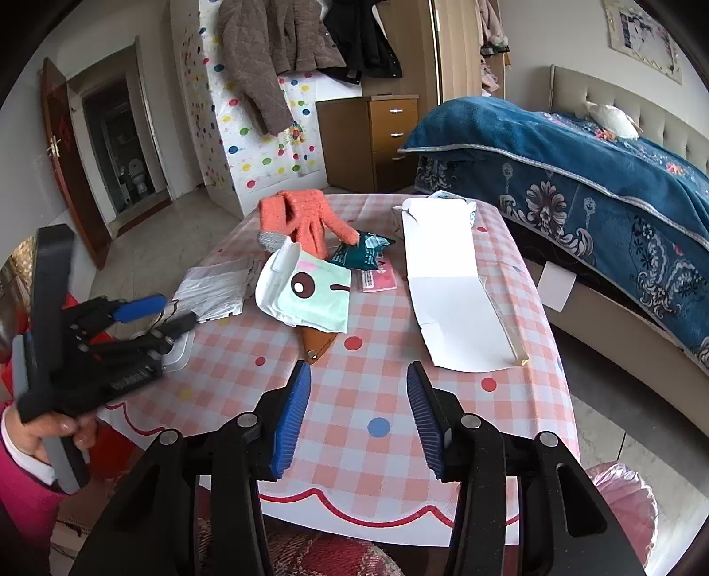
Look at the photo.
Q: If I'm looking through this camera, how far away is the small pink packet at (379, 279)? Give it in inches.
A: about 11.2 inches
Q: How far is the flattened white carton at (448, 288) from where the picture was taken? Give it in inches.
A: about 10.5 inches
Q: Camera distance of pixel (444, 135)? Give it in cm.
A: about 45.0 centimetres
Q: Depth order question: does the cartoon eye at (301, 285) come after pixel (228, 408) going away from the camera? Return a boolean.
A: true
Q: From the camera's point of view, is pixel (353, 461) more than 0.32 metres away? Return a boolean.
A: false
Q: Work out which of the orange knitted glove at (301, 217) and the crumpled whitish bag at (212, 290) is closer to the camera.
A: the orange knitted glove
